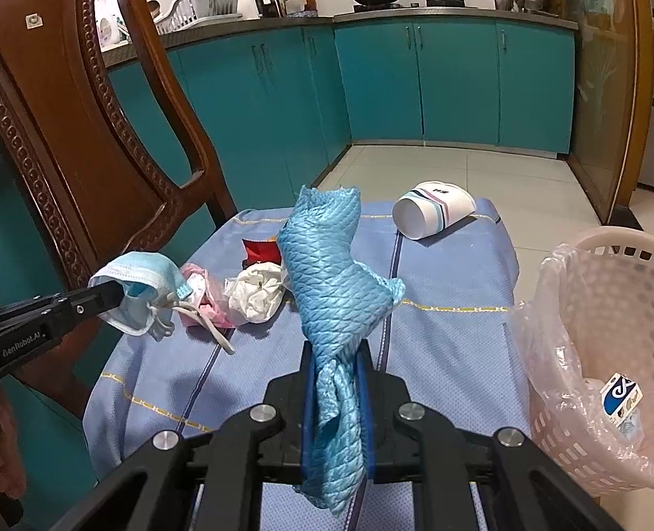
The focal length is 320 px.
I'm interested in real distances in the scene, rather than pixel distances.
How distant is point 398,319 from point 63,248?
1.106ft

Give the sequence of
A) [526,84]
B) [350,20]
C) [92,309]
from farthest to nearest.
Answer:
[350,20], [526,84], [92,309]

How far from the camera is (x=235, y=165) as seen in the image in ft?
3.055

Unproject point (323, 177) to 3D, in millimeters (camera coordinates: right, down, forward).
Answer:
(-17, -426, 1535)

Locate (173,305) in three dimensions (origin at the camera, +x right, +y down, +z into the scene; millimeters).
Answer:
(-97, 25, 187)

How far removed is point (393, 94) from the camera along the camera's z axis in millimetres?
1528

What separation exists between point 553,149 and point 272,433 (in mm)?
1906

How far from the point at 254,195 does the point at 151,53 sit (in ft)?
2.350

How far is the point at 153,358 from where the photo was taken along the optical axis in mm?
308

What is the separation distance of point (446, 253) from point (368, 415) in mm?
296

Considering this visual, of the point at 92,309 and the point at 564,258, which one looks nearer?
the point at 92,309

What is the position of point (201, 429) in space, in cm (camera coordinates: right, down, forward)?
(-10.9, 14.0, 23.7)

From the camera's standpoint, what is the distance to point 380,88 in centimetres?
153.2

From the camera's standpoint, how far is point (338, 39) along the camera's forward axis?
1.412 m

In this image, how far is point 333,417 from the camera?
0.092 m

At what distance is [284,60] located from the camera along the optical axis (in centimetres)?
105.9

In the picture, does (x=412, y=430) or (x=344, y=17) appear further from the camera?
(x=344, y=17)

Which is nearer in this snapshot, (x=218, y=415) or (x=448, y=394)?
(x=448, y=394)

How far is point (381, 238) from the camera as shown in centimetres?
38.8

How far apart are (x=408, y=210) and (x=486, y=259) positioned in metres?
0.104

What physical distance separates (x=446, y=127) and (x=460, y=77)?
0.298 meters

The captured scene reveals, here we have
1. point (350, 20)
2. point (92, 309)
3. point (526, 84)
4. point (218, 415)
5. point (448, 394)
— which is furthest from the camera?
point (350, 20)

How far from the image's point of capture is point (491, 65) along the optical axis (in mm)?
1223
